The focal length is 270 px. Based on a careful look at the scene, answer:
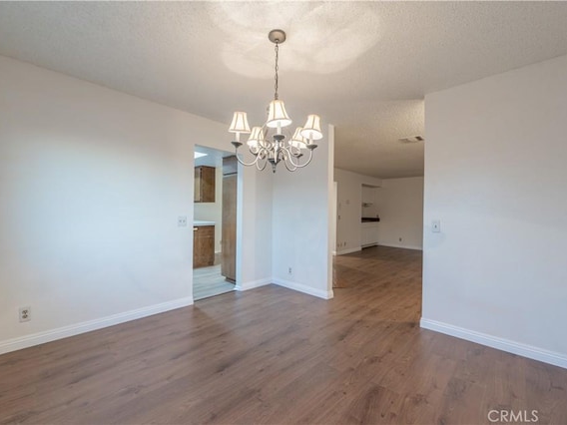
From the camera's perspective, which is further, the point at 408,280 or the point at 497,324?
the point at 408,280

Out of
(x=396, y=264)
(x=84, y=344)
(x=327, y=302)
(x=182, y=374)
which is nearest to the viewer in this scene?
(x=182, y=374)

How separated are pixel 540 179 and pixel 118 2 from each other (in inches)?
132

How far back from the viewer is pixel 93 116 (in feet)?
8.70

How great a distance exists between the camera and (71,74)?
247 centimetres

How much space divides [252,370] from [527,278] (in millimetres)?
2412

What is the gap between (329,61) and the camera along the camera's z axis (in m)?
2.22

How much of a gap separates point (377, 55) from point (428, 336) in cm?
260

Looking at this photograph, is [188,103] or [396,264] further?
[396,264]

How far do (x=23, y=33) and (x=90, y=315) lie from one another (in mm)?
2441

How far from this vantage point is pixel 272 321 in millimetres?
2934

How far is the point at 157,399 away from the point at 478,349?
2.65 meters

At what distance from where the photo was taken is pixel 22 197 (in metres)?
2.26

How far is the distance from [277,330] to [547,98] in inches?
123

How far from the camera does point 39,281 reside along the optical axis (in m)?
2.35

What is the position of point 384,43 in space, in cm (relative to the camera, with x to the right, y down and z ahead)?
(75, -125, 200)

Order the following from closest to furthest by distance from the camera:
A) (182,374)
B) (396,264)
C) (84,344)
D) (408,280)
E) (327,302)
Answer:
1. (182,374)
2. (84,344)
3. (327,302)
4. (408,280)
5. (396,264)

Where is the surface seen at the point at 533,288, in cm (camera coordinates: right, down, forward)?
(209, 64, 229)

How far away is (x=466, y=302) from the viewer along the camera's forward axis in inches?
103

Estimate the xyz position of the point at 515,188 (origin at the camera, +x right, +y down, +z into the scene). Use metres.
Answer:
(2.01, -0.21, 2.37)

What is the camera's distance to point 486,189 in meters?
2.51

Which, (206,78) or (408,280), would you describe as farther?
(408,280)

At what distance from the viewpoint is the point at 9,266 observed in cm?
221
